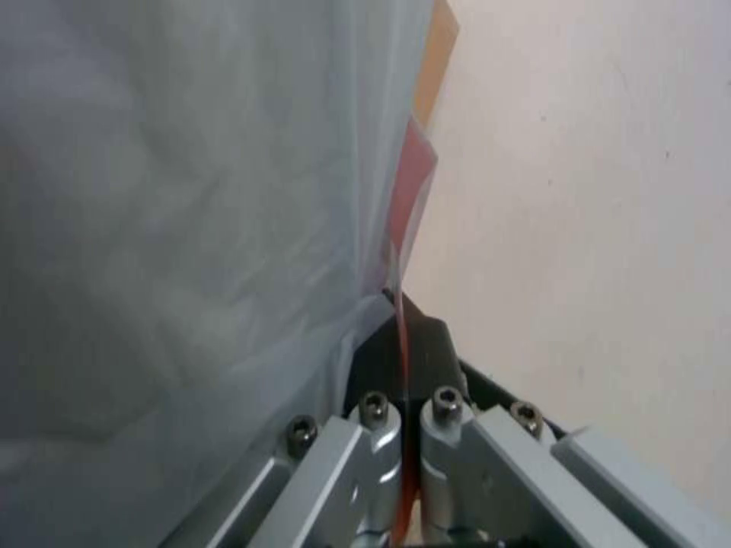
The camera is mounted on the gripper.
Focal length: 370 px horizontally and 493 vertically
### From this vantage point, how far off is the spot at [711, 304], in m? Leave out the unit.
0.618

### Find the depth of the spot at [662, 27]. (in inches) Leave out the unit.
20.7

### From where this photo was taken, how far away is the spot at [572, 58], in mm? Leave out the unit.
563

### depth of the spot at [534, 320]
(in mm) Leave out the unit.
702

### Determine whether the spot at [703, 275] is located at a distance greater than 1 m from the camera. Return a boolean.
False

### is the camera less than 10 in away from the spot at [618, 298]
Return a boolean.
False

